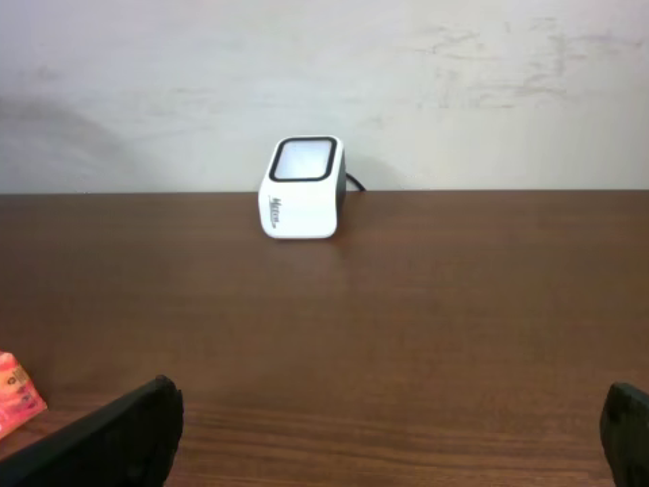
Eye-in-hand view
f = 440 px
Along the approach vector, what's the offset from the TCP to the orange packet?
around 0.141 m

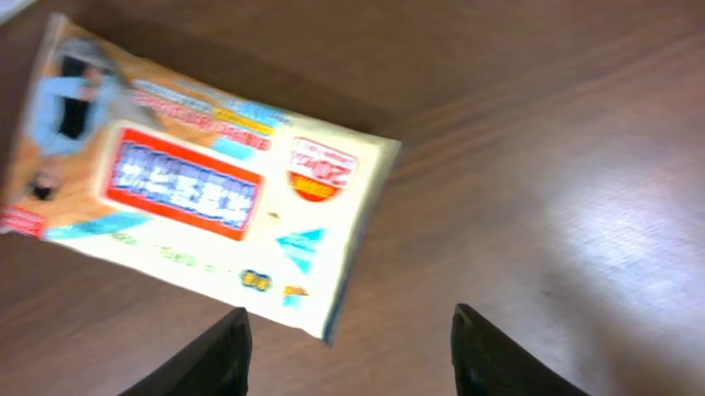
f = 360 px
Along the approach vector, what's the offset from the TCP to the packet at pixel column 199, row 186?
around 0.117 m

